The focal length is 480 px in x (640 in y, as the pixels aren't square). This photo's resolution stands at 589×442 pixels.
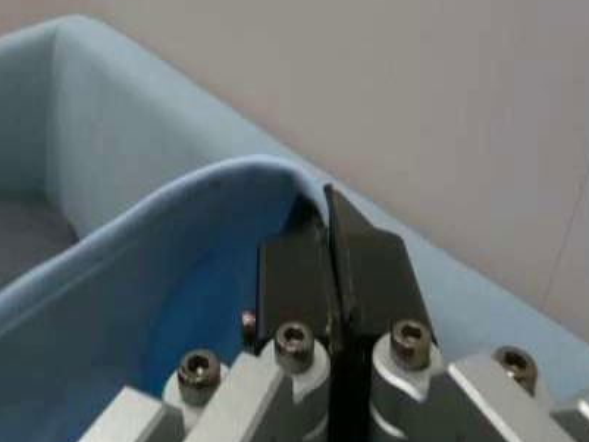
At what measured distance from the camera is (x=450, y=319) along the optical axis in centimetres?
52.0

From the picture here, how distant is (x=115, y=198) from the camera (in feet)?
3.35

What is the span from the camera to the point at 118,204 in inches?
39.77

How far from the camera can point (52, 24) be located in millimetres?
1146

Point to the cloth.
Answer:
(103, 298)
